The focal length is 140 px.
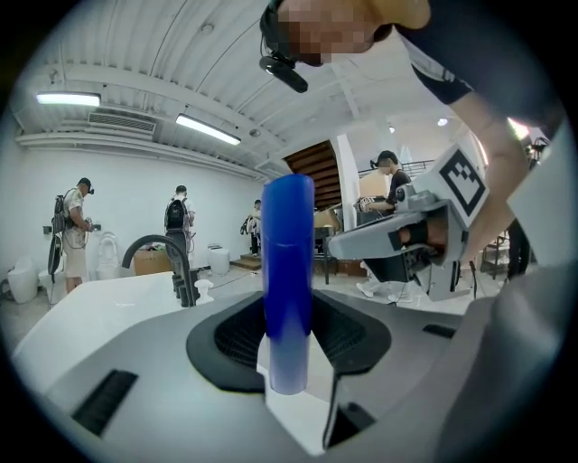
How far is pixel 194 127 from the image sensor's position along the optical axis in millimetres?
1574

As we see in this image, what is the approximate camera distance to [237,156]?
3.266 meters

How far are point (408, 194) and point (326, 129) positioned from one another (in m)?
2.788

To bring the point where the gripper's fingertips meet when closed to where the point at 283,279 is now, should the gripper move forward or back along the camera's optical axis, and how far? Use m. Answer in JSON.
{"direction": "back", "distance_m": 0.031}

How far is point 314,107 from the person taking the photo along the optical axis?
184.5cm

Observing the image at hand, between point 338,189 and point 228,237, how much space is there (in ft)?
11.182

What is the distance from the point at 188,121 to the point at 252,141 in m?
1.471

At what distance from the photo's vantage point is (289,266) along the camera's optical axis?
79 millimetres

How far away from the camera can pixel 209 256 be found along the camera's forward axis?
2.712m

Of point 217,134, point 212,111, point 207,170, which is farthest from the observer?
point 207,170

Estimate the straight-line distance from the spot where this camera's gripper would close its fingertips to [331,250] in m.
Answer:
0.065

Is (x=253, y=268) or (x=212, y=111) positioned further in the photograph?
(x=253, y=268)

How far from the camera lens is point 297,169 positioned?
3648mm

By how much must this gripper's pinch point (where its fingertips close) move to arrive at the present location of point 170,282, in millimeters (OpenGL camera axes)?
(-780, -304, -583)

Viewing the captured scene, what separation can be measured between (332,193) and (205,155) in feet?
11.814

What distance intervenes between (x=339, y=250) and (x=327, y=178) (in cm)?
394.7

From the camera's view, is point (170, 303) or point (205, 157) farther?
point (205, 157)

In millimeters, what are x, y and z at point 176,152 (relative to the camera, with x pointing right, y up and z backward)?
(-2168, 1479, -2005)

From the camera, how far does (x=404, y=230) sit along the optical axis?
103 millimetres

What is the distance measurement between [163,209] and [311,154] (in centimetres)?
356.5

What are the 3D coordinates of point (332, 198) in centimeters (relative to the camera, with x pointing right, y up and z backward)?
(144.7, 96.4, -422.8)

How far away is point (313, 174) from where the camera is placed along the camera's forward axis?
3.629 m

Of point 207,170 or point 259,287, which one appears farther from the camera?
point 207,170

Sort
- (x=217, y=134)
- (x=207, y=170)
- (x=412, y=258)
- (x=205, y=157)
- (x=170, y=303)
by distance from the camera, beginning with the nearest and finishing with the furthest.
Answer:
(x=412, y=258) < (x=170, y=303) < (x=217, y=134) < (x=205, y=157) < (x=207, y=170)

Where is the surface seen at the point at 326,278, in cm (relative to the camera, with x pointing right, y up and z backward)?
(56.7, -74.9, -189.9)

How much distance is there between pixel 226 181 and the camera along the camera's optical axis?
3.384m

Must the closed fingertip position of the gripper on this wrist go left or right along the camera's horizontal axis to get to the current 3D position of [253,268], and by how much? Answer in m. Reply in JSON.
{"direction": "left", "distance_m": 0.749}
